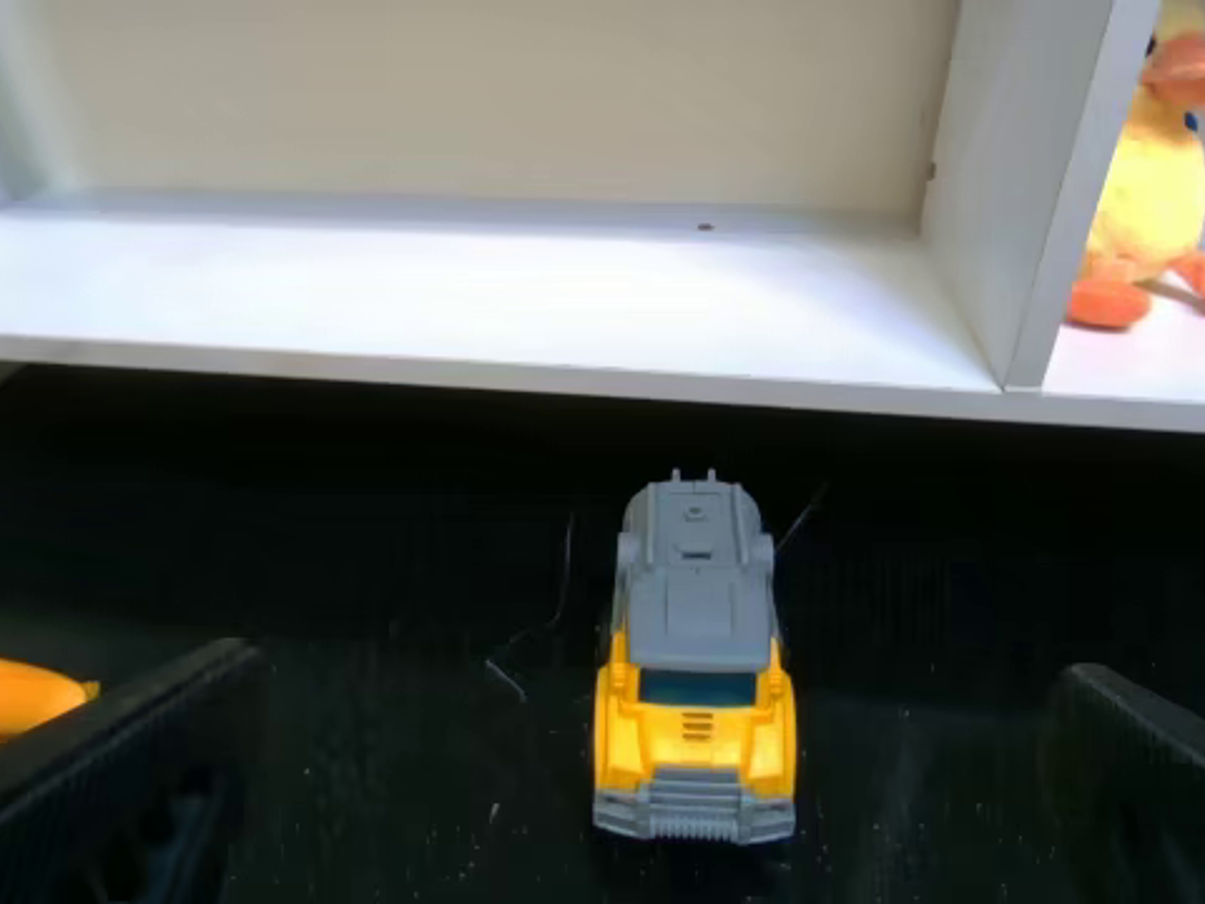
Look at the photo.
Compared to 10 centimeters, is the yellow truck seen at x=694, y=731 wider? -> No.
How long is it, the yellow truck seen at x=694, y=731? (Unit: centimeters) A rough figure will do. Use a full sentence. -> The true length of the yellow truck seen at x=694, y=731, not its pixel size, is 11 centimeters.
